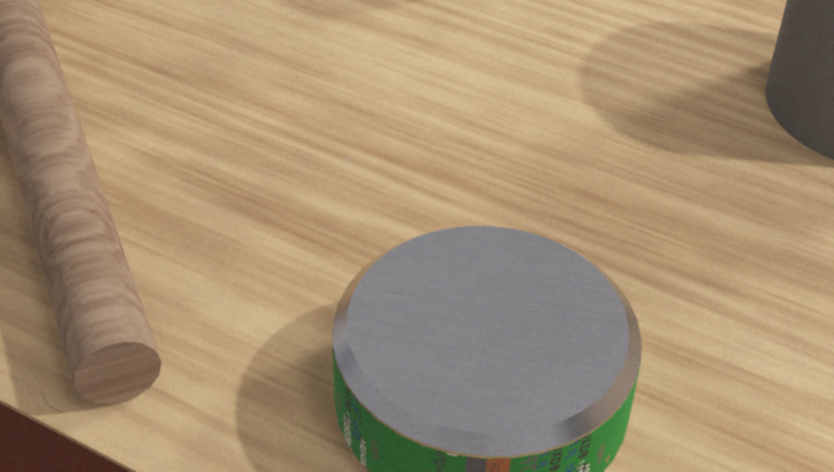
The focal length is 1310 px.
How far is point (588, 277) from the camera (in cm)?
36.9
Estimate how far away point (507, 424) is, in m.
0.33
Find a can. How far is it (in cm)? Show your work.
Position in the image: (484, 356)
Edges: (332, 349), (640, 349)
Size in pixels = 640 - 332 = 308 px
Real size ≈ 8.3 cm
Distance = focal length × real size / size in pixels = 1310 × 8.3 / 308 = 35.3 cm
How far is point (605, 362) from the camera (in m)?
0.35
